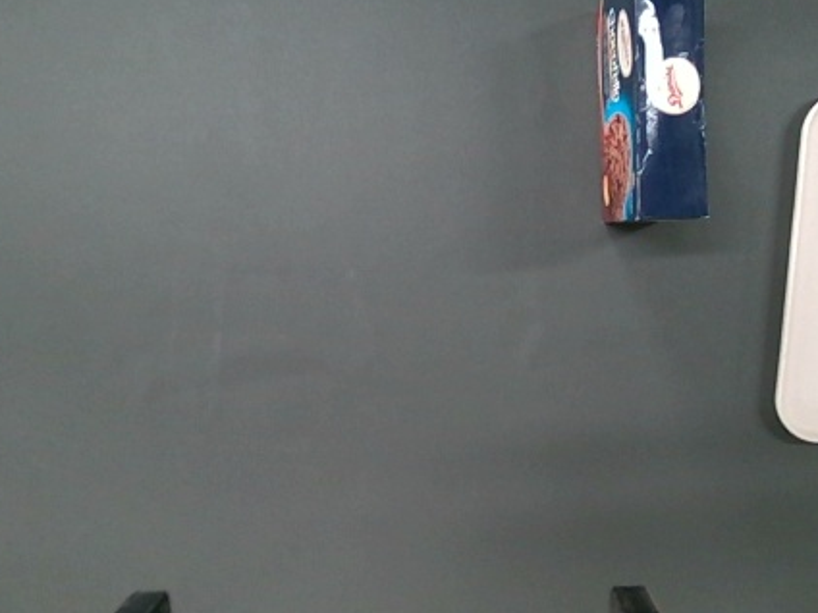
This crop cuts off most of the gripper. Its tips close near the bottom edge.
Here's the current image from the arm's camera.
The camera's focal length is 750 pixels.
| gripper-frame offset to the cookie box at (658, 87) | Right: 6 in, up: 6 in, forward: 12 in. |
